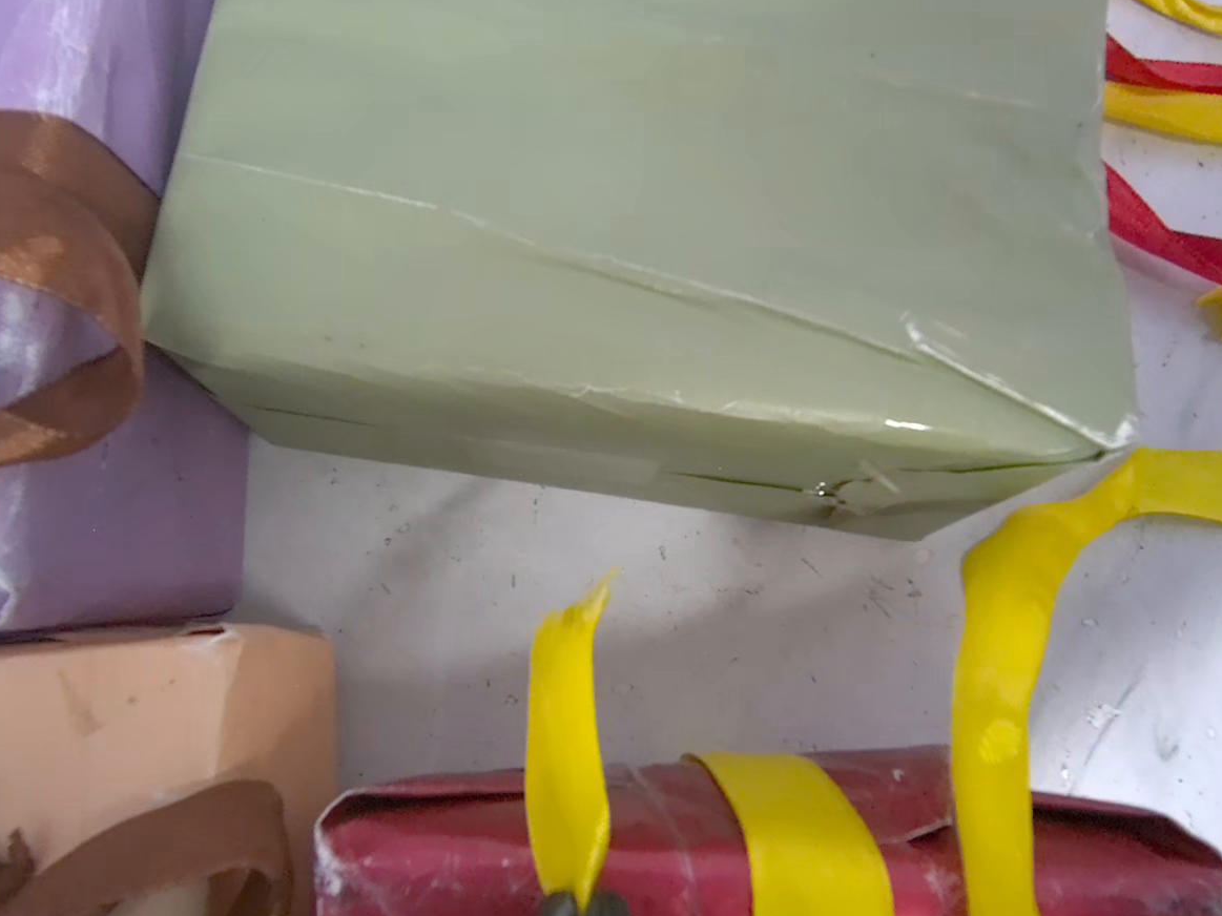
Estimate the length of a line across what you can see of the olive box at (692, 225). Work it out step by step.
Real size ~ 16.8 cm
Endpoints: (160, 225), (1107, 225)
Size in pixels = 1107 - 160 = 947 px
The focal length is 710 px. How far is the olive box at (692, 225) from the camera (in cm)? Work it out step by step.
Distance from the camera = focal length * real size / size in pixels = 710 * 16.8 / 947 = 12.6 cm
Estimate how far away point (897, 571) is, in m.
0.183
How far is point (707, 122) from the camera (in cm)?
12.9
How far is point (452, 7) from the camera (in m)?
0.134
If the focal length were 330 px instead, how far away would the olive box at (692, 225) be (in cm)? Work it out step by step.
Distance from the camera = focal length * real size / size in pixels = 330 * 16.8 / 947 = 5.9 cm
